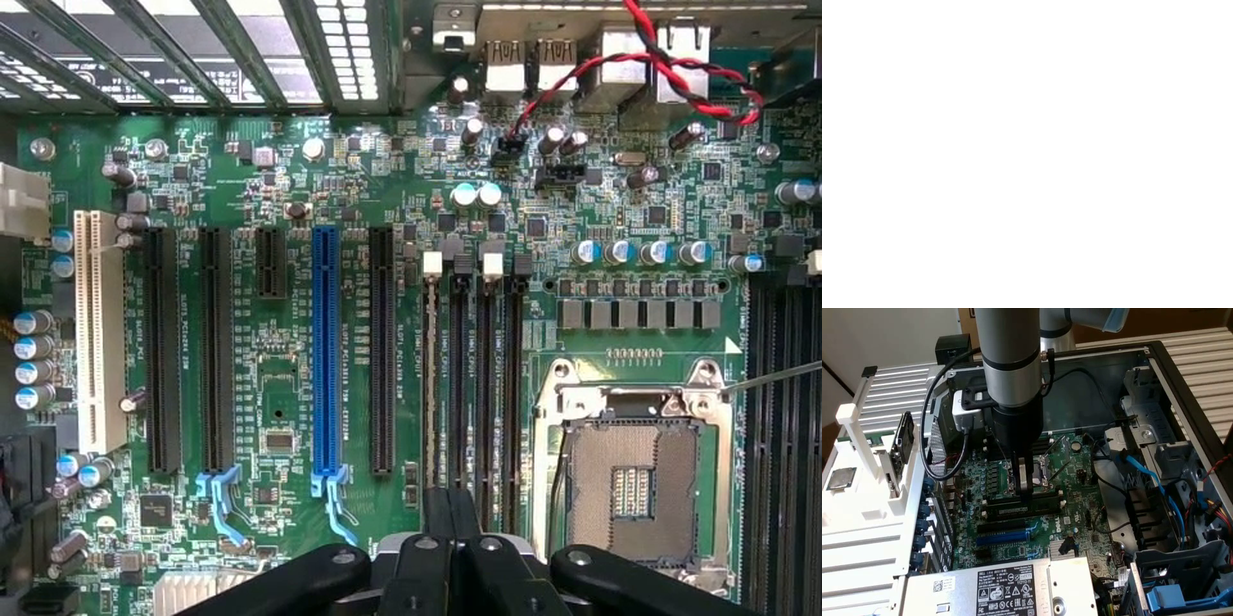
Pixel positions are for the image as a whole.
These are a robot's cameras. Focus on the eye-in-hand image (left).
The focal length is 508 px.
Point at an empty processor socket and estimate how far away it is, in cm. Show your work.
Location: (638, 482)
Endpoints: (570, 493), (692, 493)
Size in pixels = 692 - 570 = 122 px
Real size: about 4.8 cm
Depth = focal length * real size / size in pixels = 508 * 4.8 / 122 = 20.0 cm
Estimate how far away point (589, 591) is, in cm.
8.5
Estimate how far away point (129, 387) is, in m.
0.191
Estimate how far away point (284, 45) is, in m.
0.189
